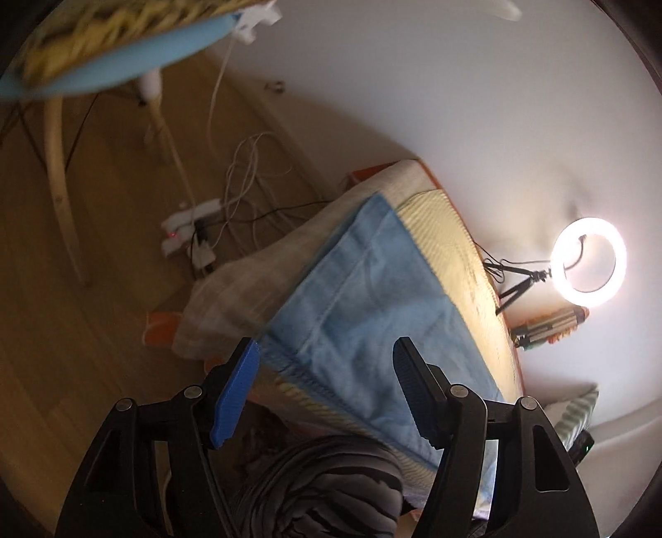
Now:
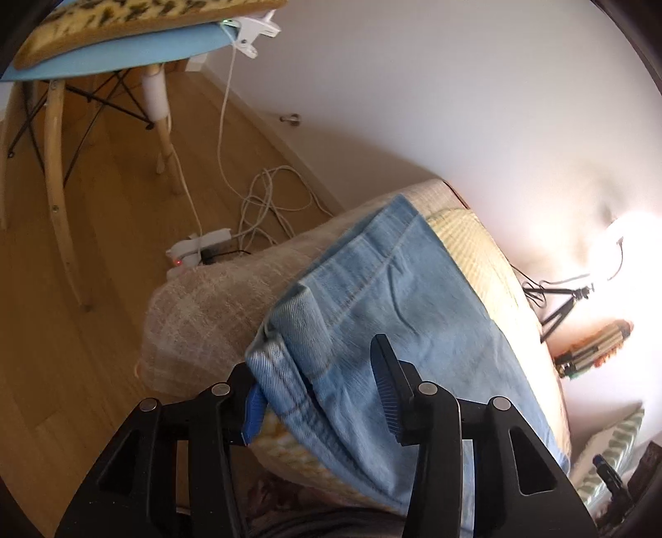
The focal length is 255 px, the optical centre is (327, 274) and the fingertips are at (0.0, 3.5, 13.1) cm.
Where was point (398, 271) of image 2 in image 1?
[373, 261]
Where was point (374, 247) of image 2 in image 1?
[356, 243]
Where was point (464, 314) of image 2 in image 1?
[422, 292]
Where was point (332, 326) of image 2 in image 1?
[326, 309]
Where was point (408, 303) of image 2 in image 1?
[379, 285]
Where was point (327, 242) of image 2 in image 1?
[322, 240]
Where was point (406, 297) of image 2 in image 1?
[378, 281]
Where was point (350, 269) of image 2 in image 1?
[339, 263]
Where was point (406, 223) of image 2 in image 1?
[382, 216]
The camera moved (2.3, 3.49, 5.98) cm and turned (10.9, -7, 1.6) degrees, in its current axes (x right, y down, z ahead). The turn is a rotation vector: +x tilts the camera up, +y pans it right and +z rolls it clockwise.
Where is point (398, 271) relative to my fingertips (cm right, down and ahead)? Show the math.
Same point in image 1: (373, 261)
Lens distortion: small
Without the rotation = (373, 261) rotated by (-10.9, 7, -1.6) degrees = (407, 308)
Disparity in y = 308 - 271 = 37 px
Pixels from centre = 308 - 274 = 34 px
Depth = (focal length * move down - pixels from centre * move ahead) / disparity = (255 * 3.49 - 34 * 5.98) / 37 = (889.95 - 203.32) / 37 = 686.63 / 37 = 18.6 cm
Right of the camera = (x - centre x) * depth / focal length = (398 - 327) * 18.6 / 255 = 5.2 cm
Down from the camera = (y - centre y) * depth / focal length = (271 - 274) * 18.6 / 255 = -0.2 cm
Offset = (right, down, depth) - fingertips = (5.2, -0.2, 18.6) - (0.0, 3.5, 13.1) = (5.2, -3.7, 5.5) cm
Between the fingers? no
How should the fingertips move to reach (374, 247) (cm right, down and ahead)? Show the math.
Same point in image 1: (356, 243)
Lens distortion: small
Without the rotation = (356, 243) rotated by (-10.9, 7, -1.6) degrees = (388, 290)
Disparity in y = 290 - 247 = 43 px
Pixels from centre = 290 - 274 = 16 px
Depth = (focal length * move down - pixels from centre * move ahead) / disparity = (255 * 3.49 - 16 * 5.98) / 43 = (889.95 - 95.68) / 43 = 794.27 / 43 = 18.5 cm
Right of the camera = (x - centre x) * depth / focal length = (374 - 327) * 18.5 / 255 = 3.4 cm
Down from the camera = (y - centre y) * depth / focal length = (247 - 274) * 18.5 / 255 = -2.0 cm
Offset = (right, down, depth) - fingertips = (3.4, -2.0, 18.5) - (0.0, 3.5, 13.1) = (3.4, -5.5, 5.4) cm
Between the fingers? no
